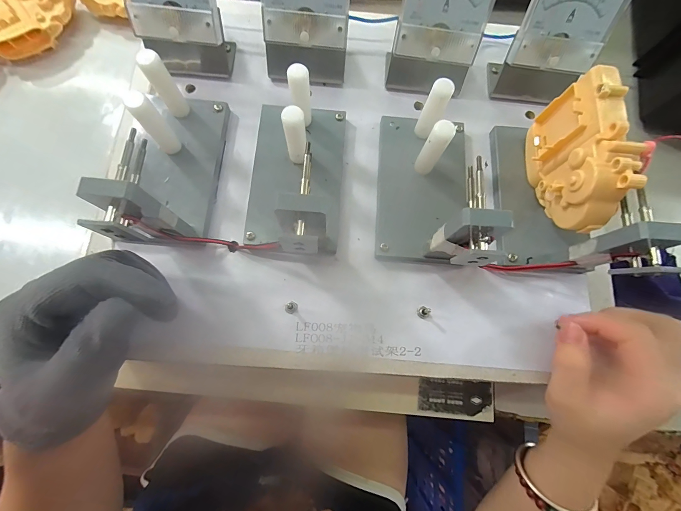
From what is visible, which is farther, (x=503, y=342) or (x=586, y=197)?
(x=503, y=342)

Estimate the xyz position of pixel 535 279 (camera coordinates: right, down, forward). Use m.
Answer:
(0.151, 0.018, 0.245)

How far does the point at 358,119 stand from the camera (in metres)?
0.27

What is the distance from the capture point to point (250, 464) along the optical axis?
1.267 feet

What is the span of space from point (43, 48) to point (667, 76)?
0.66m

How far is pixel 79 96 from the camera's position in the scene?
0.36 meters

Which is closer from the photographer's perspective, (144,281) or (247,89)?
(144,281)

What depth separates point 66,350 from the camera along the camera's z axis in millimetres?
145

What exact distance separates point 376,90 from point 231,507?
16.96 inches

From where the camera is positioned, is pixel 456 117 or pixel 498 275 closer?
pixel 498 275

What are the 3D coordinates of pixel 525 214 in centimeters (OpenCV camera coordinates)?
(14.6, -3.2, 24.8)

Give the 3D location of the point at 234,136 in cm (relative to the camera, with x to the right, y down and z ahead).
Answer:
(-8.8, -9.9, 26.1)

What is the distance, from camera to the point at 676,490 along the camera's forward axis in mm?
525

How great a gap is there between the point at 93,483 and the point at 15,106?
0.38 meters

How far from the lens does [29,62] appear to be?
34.3cm

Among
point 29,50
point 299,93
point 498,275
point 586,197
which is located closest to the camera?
point 586,197

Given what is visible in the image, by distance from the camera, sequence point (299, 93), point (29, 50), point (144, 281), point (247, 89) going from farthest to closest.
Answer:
point (29, 50) > point (247, 89) > point (299, 93) > point (144, 281)

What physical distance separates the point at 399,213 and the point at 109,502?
34.6 cm

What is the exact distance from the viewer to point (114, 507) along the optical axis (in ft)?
0.90

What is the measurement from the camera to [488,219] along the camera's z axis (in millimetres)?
163

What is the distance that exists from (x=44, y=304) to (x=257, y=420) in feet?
1.10

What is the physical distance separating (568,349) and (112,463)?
358 mm

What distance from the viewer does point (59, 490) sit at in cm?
22.4
